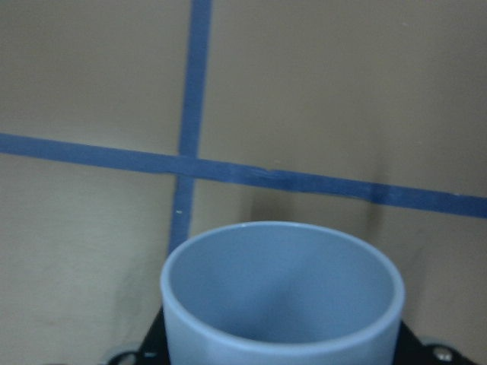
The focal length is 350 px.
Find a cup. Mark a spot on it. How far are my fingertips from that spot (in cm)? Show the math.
Where the fingertips would meet: at (271, 309), depth ≈ 16.0 cm
Cup: at (259, 293), depth ≈ 15.1 cm
Ahead = object depth − fingertip depth = 15.1 − 16.0 = -0.9 cm
Right of the fingertips ≈ -0.5 cm
Down from the fingertips ≈ -1.0 cm
Distance = √(ahead² + right² + down²) = √((-0.9)² + (-0.5)² + (-1.0)²) = 1.4 cm
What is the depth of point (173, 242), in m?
0.179
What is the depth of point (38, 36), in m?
0.173
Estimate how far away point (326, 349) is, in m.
0.095
